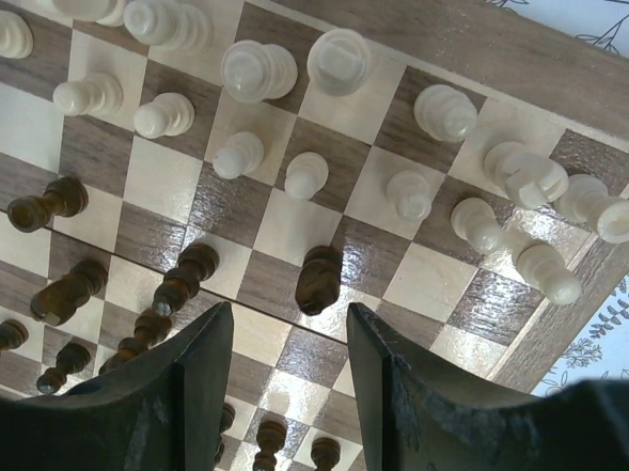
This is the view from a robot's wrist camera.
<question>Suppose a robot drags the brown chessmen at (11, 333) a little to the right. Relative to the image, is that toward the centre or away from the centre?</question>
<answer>Toward the centre.</answer>
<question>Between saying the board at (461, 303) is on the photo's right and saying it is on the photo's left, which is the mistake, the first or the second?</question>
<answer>The second.</answer>
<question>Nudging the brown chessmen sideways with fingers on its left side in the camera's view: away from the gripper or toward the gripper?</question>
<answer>Toward the gripper.</answer>
